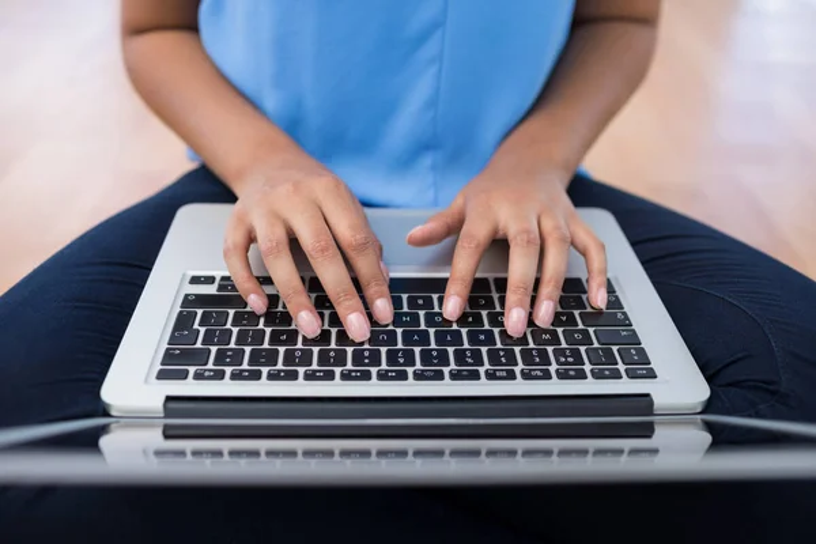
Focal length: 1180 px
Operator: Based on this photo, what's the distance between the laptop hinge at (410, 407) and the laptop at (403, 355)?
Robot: 4.5 cm
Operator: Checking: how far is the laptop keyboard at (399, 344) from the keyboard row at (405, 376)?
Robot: 3.0 cm
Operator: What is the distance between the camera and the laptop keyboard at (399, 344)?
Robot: 67.9 cm
